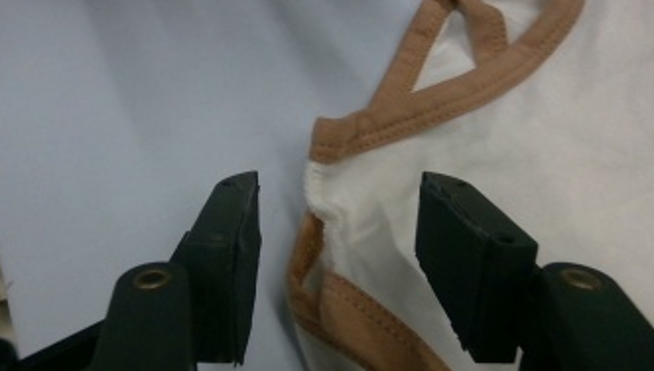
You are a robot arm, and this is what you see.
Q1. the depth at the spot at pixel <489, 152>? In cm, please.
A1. around 13.8cm

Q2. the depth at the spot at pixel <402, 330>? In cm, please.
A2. around 10.9cm

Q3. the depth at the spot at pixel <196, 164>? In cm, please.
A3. around 13.3cm

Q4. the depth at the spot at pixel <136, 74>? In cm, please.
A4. around 14.6cm

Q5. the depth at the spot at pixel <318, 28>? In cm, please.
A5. around 15.7cm

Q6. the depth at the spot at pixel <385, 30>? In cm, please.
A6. around 15.7cm

